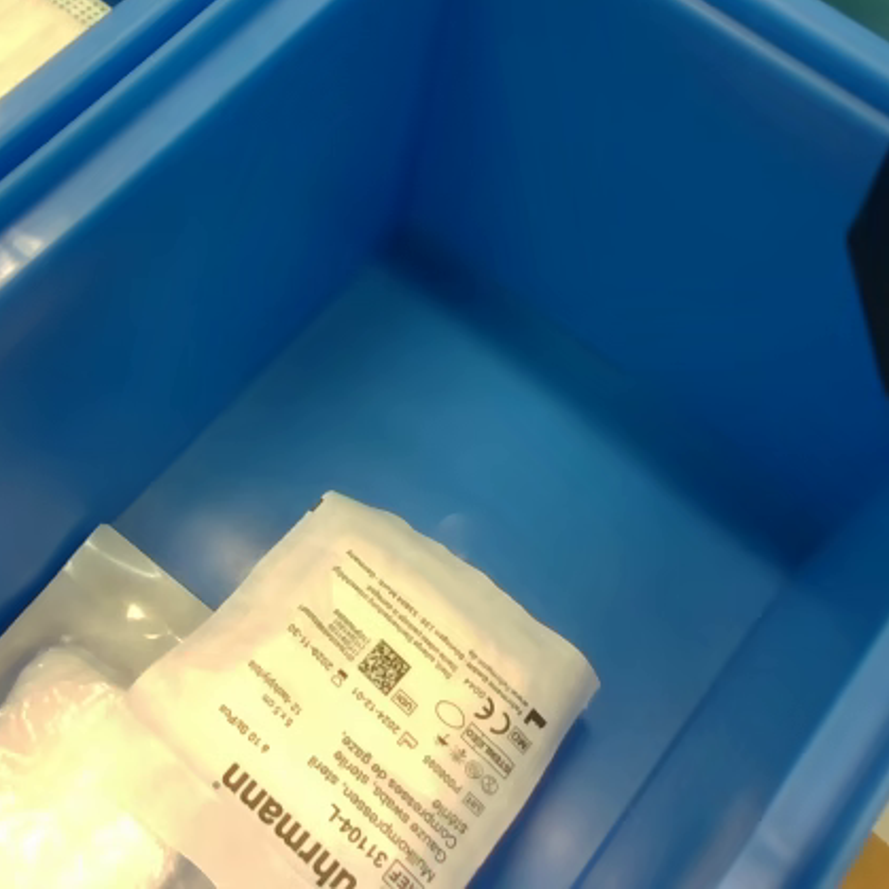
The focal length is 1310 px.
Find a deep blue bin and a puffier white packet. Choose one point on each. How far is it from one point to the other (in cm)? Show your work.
Deep blue bin: pixel (455, 232), depth ≈ 33.8 cm
Puffier white packet: pixel (357, 724), depth ≈ 26.6 cm
Offset across the image ≈ 11.1 cm
Depth offset = 33.8 − 26.6 = 7.2 cm
Total distance = √(offset across the image² + depth offset²) = √(11.1² + 7.2²) = 13.2 cm
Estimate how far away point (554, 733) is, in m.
0.277
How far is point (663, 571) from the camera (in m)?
0.319
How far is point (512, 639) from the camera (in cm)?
28.3
